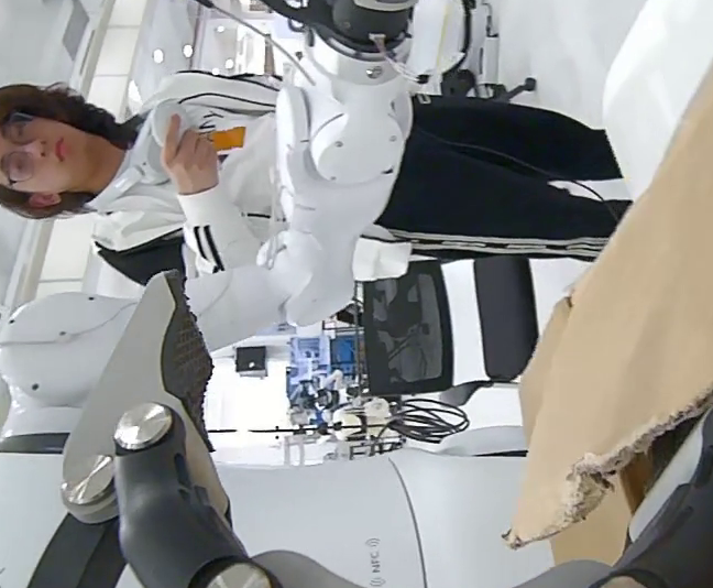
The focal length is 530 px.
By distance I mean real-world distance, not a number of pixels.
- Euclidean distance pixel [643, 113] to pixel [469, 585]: 450 millimetres
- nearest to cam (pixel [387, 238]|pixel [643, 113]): pixel [643, 113]
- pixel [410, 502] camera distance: 511 millimetres
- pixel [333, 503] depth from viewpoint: 511 millimetres
